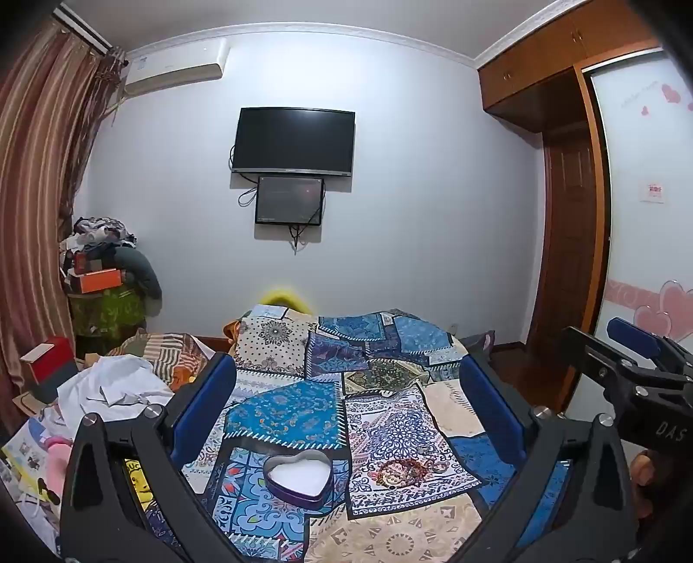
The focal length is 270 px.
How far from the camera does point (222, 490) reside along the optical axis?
25.7cm

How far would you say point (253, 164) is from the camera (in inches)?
55.61

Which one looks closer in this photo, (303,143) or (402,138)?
(303,143)

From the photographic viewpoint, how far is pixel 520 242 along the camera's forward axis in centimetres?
188.7

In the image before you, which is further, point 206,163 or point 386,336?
point 206,163

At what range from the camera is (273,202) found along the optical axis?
1.473 metres

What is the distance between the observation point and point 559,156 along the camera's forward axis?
5.006ft

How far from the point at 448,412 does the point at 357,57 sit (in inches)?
82.76

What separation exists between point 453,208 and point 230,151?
5.086 feet

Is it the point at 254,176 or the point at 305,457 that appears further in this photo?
the point at 254,176

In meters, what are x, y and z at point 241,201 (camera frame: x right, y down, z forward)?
(-0.657, -0.483, 1.508)

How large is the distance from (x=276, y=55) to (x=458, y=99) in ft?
4.588

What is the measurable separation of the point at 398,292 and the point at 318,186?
0.874 metres

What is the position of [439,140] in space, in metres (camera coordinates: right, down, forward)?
(0.657, -0.992, 1.633)

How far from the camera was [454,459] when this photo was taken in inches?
12.10

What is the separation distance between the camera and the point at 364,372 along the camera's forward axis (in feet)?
2.224

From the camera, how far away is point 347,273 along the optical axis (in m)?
1.703
